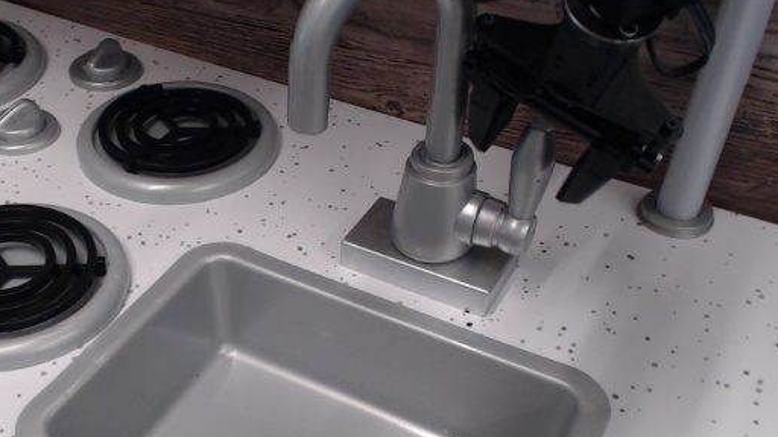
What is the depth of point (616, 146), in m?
0.411
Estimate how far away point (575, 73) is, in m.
0.392
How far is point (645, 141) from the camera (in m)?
0.417
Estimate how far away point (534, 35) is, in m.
0.414
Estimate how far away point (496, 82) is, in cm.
42.2
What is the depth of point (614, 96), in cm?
40.4
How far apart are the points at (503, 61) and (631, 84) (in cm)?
5.7
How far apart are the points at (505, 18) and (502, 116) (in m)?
0.055
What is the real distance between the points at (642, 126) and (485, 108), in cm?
7.4
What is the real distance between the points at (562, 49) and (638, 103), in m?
0.045
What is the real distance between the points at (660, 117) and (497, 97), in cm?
7.2
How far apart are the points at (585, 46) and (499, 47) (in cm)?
4.6
